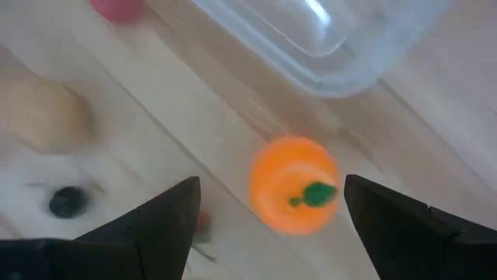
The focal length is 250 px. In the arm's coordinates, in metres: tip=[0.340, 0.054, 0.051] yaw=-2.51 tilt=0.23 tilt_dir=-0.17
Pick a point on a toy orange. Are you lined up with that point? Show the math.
Toy orange: pixel (293, 190)
Going straight down, the gripper lands at: (276, 169)
Offset right in the image ~ 0.009 m
Offset up in the image ~ -0.010 m
Image right, in the arm's axes = (cos(yaw), sin(yaw)) = (cos(-2.51), sin(-2.51)) = (-0.807, -0.590)
Image up, in the arm's axes = (-sin(yaw), cos(yaw)) = (0.590, -0.807)
Move = offset right * image right + offset up * image up = 0.009 * (-0.807, -0.590) + (-0.010) * (0.590, -0.807) = (-0.013, 0.003) m
Target = tip + move = (0.340, 0.054) + (-0.013, 0.003) = (0.327, 0.057) m
Length of the move = sqrt((-0.013)**2 + 0.003**2) = 0.013 m
Lined up (within 0.02 m)? 0.013 < 0.02, so yes
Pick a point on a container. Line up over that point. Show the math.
Container: pixel (330, 42)
Going straight down, the gripper lands at: (276, 169)
Offset right in the image ~ 0.029 m
Offset up in the image ~ 0.070 m
Image right, in the arm's axes = (cos(yaw), sin(yaw)) = (cos(-2.51), sin(-2.51)) = (-0.807, -0.590)
Image up, in the arm's axes = (-sin(yaw), cos(yaw)) = (0.590, -0.807)
Move = offset right * image right + offset up * image up = 0.029 * (-0.807, -0.590) + 0.070 * (0.590, -0.807) = (0.018, -0.074) m
Target = tip + move = (0.340, 0.054) + (0.018, -0.074) = (0.358, -0.020) m
Length of the move = sqrt(0.018**2 + (-0.074)**2) = 0.076 m
Already lined up (within 0.02 m)? 0.076 >= 0.02, so no
